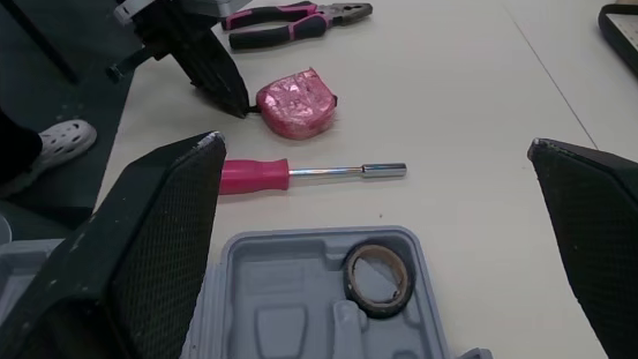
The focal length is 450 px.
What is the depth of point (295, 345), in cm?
23.8
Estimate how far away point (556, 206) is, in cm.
9.4
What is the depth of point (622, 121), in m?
0.411
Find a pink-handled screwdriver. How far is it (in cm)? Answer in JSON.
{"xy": [245, 177], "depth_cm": 30.4}
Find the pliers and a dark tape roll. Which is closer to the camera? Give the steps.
Pliers: pixel (308, 19), depth ≈ 43.9 cm
Dark tape roll: pixel (370, 249), depth ≈ 27.6 cm
Comparison: 27.6 < 43.9
Closer to the camera: dark tape roll
